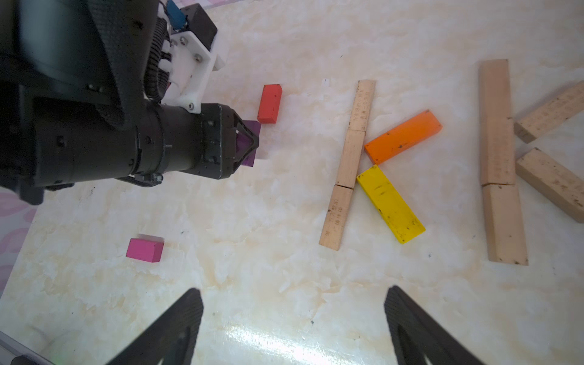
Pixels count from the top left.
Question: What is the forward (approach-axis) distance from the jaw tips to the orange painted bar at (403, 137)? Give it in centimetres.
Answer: 19.7 centimetres

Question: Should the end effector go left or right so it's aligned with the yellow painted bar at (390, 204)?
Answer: right

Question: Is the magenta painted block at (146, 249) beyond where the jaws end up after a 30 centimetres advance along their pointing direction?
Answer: no

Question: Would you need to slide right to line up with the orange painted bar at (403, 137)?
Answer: yes

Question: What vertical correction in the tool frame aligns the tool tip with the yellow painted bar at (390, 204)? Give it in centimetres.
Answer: 4.4 centimetres down

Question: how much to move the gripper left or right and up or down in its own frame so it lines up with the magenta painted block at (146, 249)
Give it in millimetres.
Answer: 236 millimetres left, then 152 millimetres down

